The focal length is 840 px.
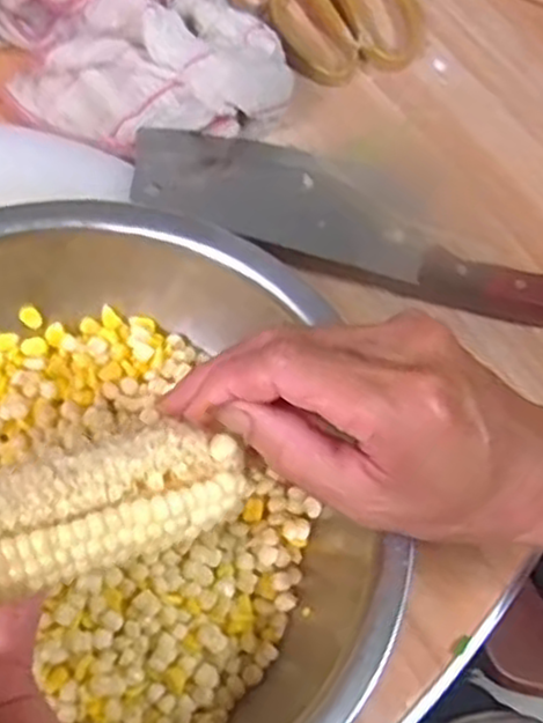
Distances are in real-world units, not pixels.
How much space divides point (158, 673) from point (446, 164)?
36.8 cm

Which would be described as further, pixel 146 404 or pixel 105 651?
pixel 146 404

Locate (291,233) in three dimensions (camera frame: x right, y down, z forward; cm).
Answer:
(1.1, -7.4, 50.6)

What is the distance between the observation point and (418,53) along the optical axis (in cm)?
60.1

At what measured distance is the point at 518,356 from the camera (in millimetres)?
512

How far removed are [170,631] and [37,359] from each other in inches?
6.06

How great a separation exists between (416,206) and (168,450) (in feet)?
0.964

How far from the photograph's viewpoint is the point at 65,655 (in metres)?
0.360

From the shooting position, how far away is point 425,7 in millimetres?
625

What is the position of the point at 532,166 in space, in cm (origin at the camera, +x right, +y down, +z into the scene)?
(16.7, -12.5, 57.4)

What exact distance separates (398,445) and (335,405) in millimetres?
24

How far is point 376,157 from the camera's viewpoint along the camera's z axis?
555 millimetres

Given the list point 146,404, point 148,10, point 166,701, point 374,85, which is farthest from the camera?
point 374,85

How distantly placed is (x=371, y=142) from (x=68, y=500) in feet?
1.166

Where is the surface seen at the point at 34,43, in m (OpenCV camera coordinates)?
(-0.156, -0.207, 0.563)

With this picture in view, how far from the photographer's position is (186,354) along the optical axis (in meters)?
0.426

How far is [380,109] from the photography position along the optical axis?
577 mm

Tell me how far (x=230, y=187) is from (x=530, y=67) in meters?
0.240

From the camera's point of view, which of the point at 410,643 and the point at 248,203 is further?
the point at 248,203

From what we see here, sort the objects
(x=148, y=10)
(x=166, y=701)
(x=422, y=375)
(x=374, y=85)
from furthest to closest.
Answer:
(x=374, y=85)
(x=148, y=10)
(x=166, y=701)
(x=422, y=375)

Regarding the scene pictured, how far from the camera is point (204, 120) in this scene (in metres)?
0.514

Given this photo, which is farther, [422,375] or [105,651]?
[105,651]

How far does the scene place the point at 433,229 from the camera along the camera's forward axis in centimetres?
52.9
